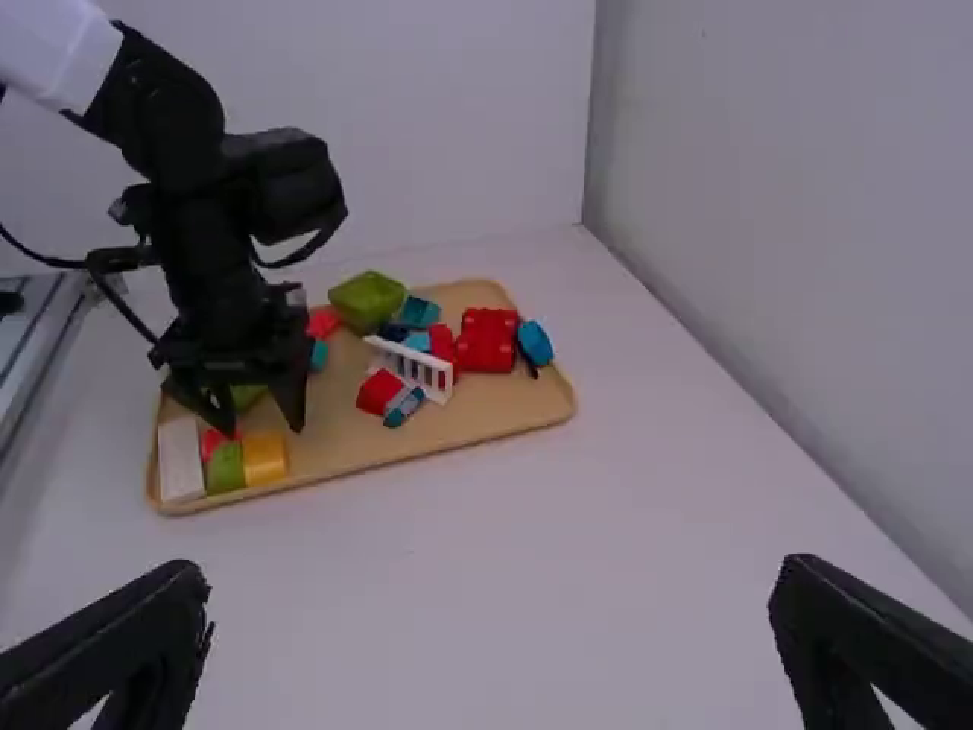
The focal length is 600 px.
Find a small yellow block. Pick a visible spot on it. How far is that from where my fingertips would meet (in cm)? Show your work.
Where the fingertips would meet: pixel (492, 590), depth ≈ 9.5 cm
Small yellow block: pixel (265, 449), depth ≈ 50.1 cm
Ahead = object depth − fingertip depth = 50.1 − 9.5 = 40.6 cm
Right of the fingertips ≈ -18.8 cm
Down from the fingertips ≈ 3.0 cm
Total distance = √(ahead² + right² + down²) = √(40.6² + (-18.8)² + 3.0²) = 44.8 cm
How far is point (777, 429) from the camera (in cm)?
54.2
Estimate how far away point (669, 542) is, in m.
0.447
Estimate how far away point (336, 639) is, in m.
0.391
